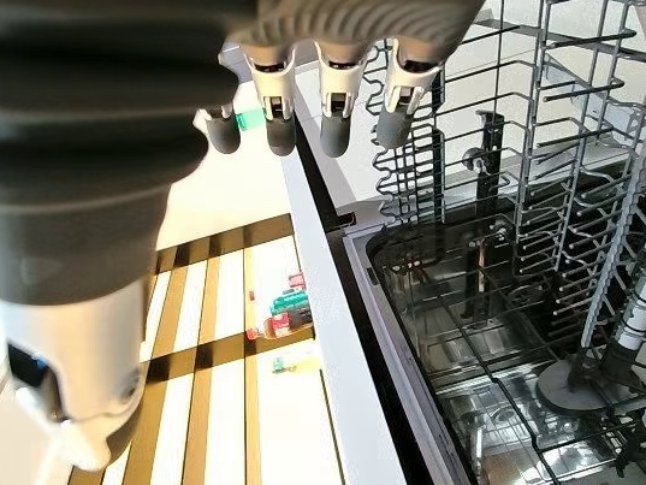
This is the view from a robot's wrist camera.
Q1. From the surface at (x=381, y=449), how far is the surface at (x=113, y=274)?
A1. 26.3 centimetres

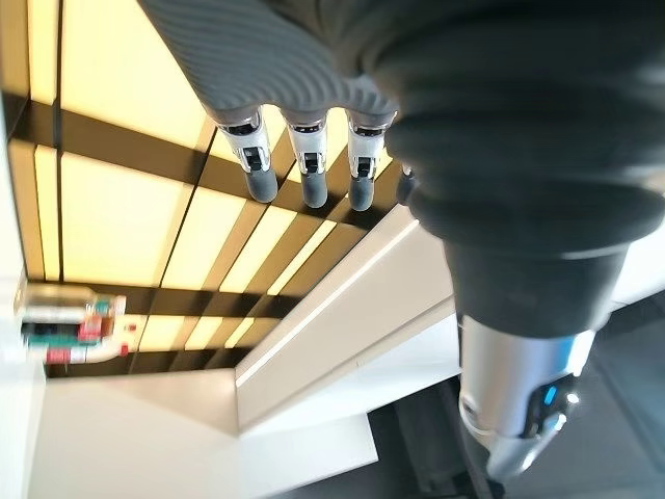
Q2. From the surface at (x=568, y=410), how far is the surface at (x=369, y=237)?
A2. 73.5 centimetres

